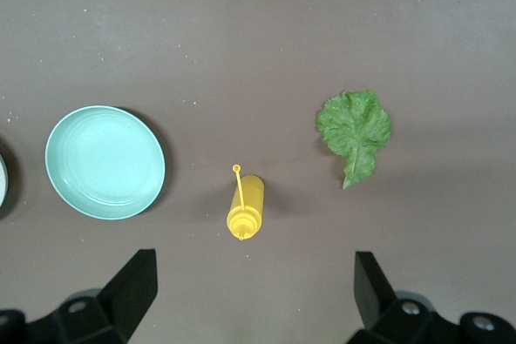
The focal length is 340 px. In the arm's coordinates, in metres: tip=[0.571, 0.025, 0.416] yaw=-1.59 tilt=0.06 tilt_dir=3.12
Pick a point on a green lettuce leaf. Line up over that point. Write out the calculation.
Green lettuce leaf: at (353, 124)
Spot straight below the gripper: (272, 128)
Offset right in the picture ≈ 0.137 m
Offset up in the picture ≈ 0.008 m
Picture right, in the arm's axes = (cos(yaw), sin(yaw)) = (cos(-1.59), sin(-1.59)) = (-0.019, -1.000)
Picture up, in the arm's axes = (-sin(yaw), cos(yaw)) = (1.000, -0.019)
Move = offset right × picture right + offset up × picture up = 0.137 × (-0.019, -1.000) + 0.008 × (1.000, -0.019) = (0.005, -0.137) m
Goal = tip + move = (0.571, 0.025) + (0.005, -0.137) = (0.576, -0.112) m
Length of the move = √(0.005² + (-0.137)²) = 0.137 m
Lined up before the move (within 0.02 m)? 0.137 ≥ 0.02, so no
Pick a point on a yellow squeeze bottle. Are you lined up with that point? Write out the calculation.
Yellow squeeze bottle: at (247, 206)
Spot straight below the gripper: (272, 128)
Offset right in the picture ≈ -0.034 m
Offset up in the picture ≈ -0.087 m
Picture right, in the arm's axes = (cos(yaw), sin(yaw)) = (cos(-1.59), sin(-1.59)) = (-0.019, -1.000)
Picture up, in the arm's axes = (-sin(yaw), cos(yaw)) = (1.000, -0.019)
Move = offset right × picture right + offset up × picture up = -0.034 × (-0.019, -1.000) + (-0.087) × (1.000, -0.019) = (-0.086, 0.036) m
Goal = tip + move = (0.571, 0.025) + (-0.086, 0.036) = (0.485, 0.061) m
Length of the move = √((-0.086)² + 0.036²) = 0.093 m
Lined up (within 0.02 m)? 0.093 ≥ 0.02, so no
